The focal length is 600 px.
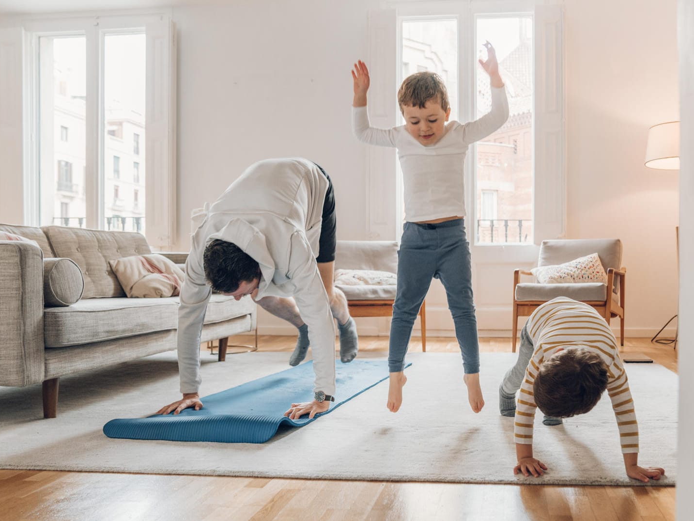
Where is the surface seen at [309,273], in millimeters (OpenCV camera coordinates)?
(-112, 40, 1823)

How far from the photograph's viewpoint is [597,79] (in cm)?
489

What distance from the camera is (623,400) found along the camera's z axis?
4.59 ft

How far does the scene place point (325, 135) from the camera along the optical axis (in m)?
5.21

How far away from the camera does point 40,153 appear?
5.65 metres

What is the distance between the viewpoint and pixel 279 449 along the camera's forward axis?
1724 millimetres

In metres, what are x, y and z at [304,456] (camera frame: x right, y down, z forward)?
(-0.11, 0.54, 1.65)

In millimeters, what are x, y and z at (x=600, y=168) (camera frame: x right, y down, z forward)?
(2095, -755, 4889)

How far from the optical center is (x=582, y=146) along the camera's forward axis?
4.91 metres

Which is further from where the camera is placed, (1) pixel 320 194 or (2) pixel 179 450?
(1) pixel 320 194

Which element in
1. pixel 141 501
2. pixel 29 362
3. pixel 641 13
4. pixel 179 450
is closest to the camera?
pixel 141 501

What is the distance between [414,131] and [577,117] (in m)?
3.51

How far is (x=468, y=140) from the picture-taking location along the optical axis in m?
1.96

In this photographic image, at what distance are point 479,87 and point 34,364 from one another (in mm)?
4165

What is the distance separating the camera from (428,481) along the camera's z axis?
4.68 feet

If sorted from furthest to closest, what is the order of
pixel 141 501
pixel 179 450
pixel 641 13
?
pixel 641 13 > pixel 179 450 > pixel 141 501

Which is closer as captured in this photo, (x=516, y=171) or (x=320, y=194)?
(x=320, y=194)

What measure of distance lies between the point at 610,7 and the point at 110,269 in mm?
4356

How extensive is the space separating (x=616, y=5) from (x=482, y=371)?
3.53 meters

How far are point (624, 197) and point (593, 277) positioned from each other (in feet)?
3.91

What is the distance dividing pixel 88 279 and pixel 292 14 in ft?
10.6

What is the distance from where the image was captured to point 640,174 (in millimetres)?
4844
